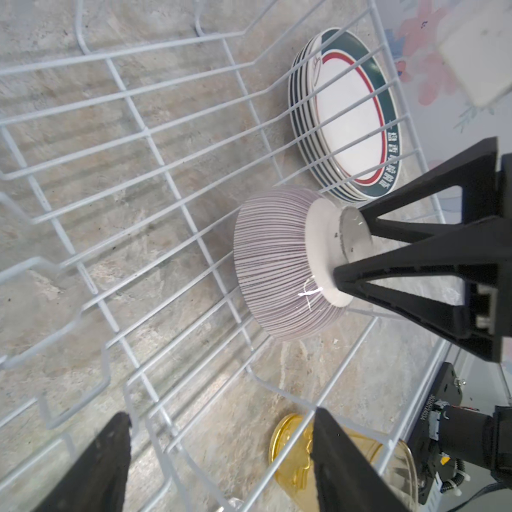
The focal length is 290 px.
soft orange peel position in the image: not in frame
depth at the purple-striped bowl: 0.176 meters
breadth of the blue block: can't see any blue block
